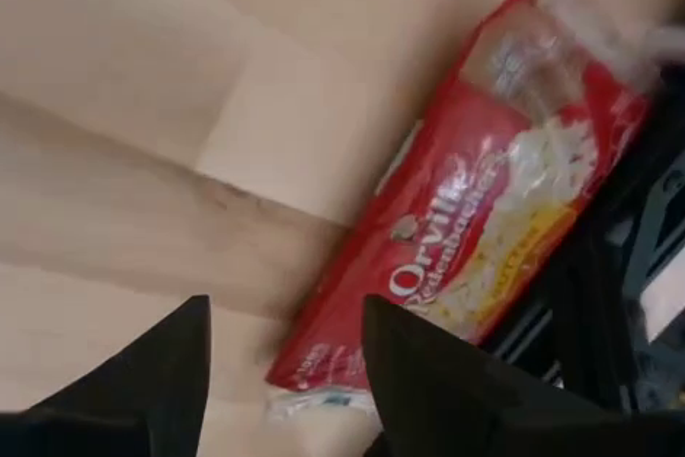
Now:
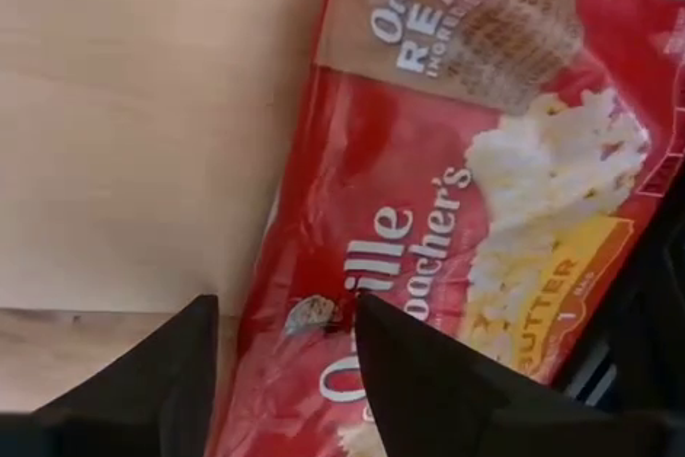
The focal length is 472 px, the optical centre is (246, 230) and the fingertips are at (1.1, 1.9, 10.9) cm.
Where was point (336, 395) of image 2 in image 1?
[398, 289]
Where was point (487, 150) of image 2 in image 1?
[520, 143]
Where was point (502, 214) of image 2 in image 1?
[514, 185]
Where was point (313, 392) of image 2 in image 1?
[385, 283]
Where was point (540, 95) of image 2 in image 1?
[554, 116]
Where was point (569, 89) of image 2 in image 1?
[568, 117]
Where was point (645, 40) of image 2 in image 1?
[605, 102]
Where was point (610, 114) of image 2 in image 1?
[582, 137]
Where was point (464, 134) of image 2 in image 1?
[513, 131]
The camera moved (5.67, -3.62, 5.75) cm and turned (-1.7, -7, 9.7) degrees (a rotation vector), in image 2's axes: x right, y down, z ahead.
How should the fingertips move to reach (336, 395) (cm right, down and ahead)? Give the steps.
Match in image 1: (398, 289)
Lens distortion: small
With the camera's turn undone = (398, 289) rotated by (1.7, 7, -9.7) degrees = (471, 245)
Disparity in y = 245 − 395 = -150 px
Pixels from centre = 245 − 230 = 15 px
Depth = (focal length × move down − pixels from centre × move ahead) ÷ disparity = (472 × (-3.62) − 15 × 5.75) ÷ (-150) = (-1708.64 − 86.25) ÷ (-150) = -1794.89 ÷ (-150) = 12.0 cm
Right of the camera = (x − centre x) × depth ÷ focal length = (336 − 246) × 12.0 ÷ 472 = 2.3 cm
Down from the camera = (y − centre y) × depth ÷ focal length = (395 − 230) × 12.0 ÷ 472 = 4.2 cm
From the fingertips = (right, down, depth) − fingertips = (2.3, 4.2, 12.0) − (1.1, 1.9, 10.9) = (1.2, 2.3, 1.1) cm
Between the fingers? no
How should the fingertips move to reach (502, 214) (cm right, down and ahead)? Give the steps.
Match in image 1: (514, 185)
Lens distortion: small
With the camera's turn undone = (514, 185) rotated by (1.7, 7, -9.7) degrees = (584, 113)
Disparity in y = 113 − 214 = -101 px
Pixels from centre = 113 − 230 = -117 px
Depth = (focal length × move down − pixels from centre × move ahead) ÷ disparity = (472 × (-3.62) − (-117) × 5.75) ÷ (-101) = (-1708.64 − (-672.75)) ÷ (-101) = -1035.89 ÷ (-101) = 10.3 cm
Right of the camera = (x − centre x) × depth ÷ focal length = (502 − 246) × 10.3 ÷ 472 = 5.6 cm
Down from the camera = (y − centre y) × depth ÷ focal length = (214 − 230) × 10.3 ÷ 472 = -0.3 cm
From the fingertips = (right, down, depth) − fingertips = (5.6, -0.3, 10.3) − (1.1, 1.9, 10.9) = (4.5, -2.2, -0.6) cm
Between the fingers? no
